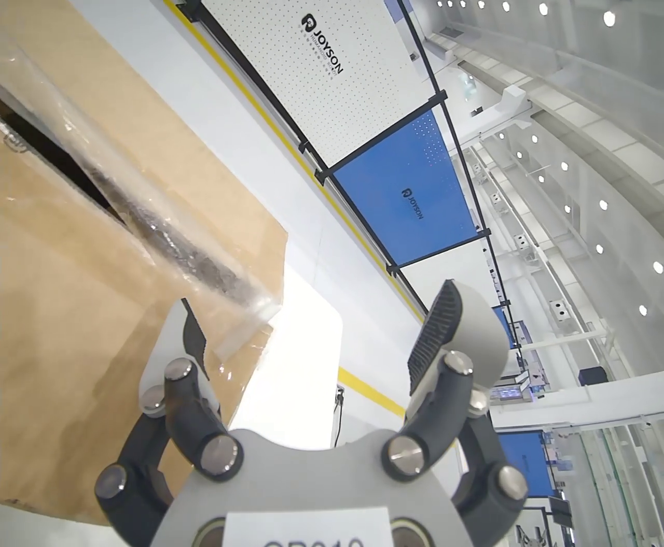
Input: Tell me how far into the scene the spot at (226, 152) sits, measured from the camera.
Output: ~57.7 in
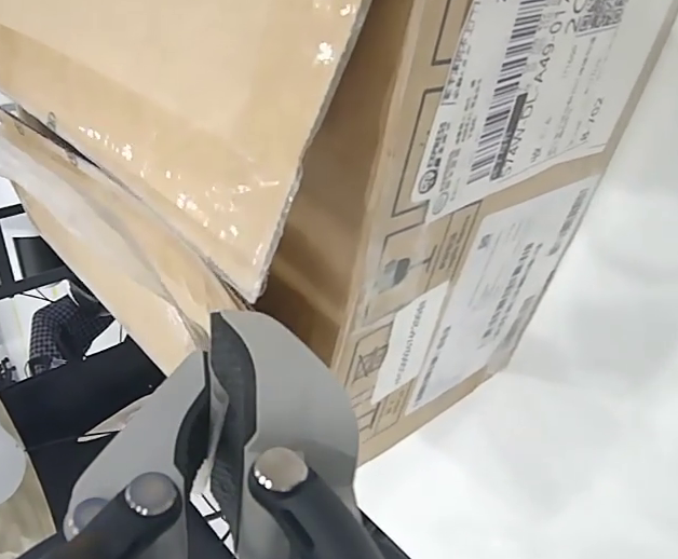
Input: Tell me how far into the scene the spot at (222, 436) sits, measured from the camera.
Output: ~4.1 in
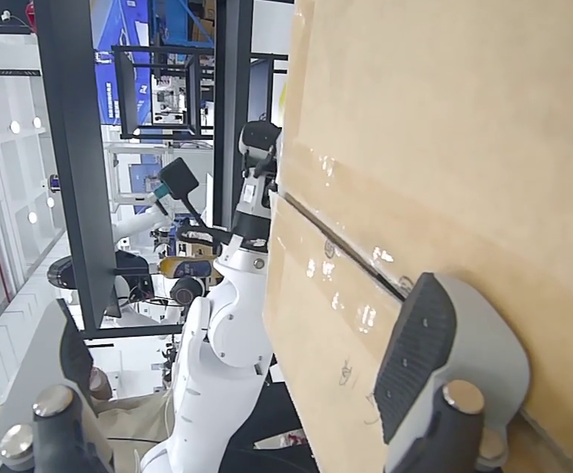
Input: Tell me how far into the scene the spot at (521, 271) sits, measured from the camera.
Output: ~3.4 in
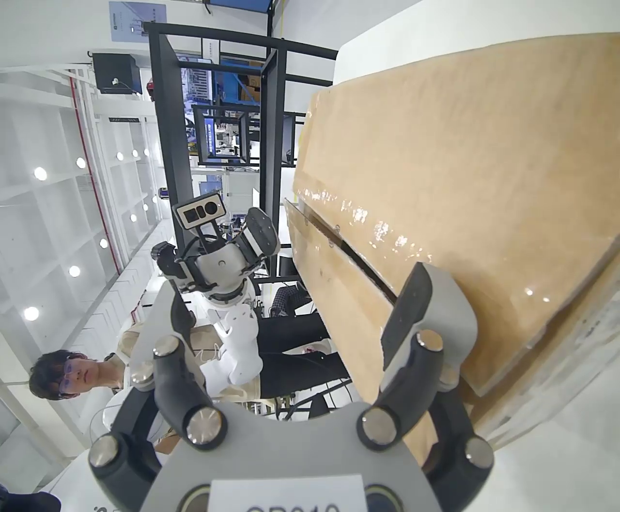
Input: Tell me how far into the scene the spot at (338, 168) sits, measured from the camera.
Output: ~7.8 in
